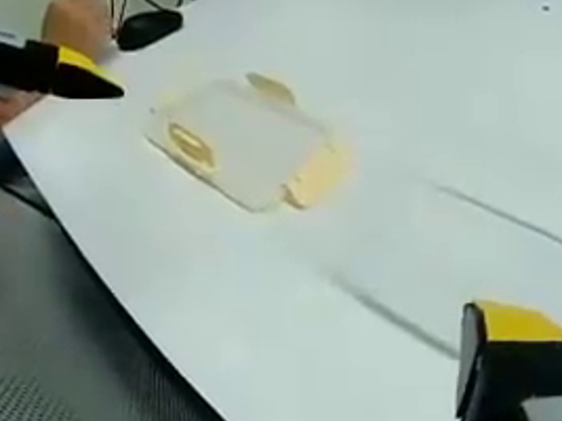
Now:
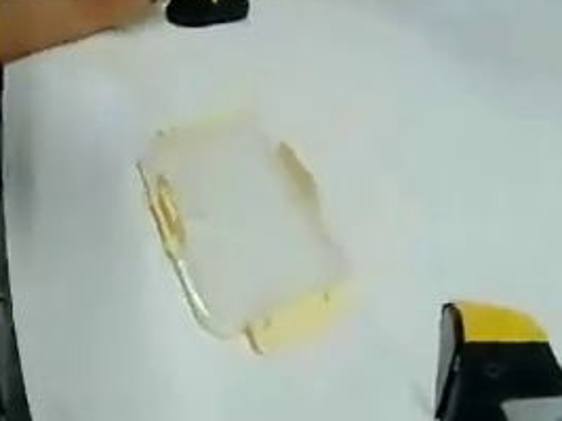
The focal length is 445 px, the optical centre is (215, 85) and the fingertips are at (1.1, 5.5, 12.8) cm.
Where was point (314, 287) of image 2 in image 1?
[318, 149]
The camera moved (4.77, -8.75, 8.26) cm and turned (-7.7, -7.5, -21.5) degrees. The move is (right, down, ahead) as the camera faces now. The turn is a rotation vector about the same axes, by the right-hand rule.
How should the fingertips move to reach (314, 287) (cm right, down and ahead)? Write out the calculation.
In image 1: (318, 149)
Lens distortion: too large to triangulate
Depth ≈ 26.3 cm
Right of the camera ≈ 6.4 cm
Down from the camera ≈ 13.1 cm
From the fingertips = (right, down, depth) − fingertips = (6.4, 13.1, 26.3) − (1.1, 5.5, 12.8) = (5.3, 7.6, 13.5) cm
Is that point where the fingertips would close? no
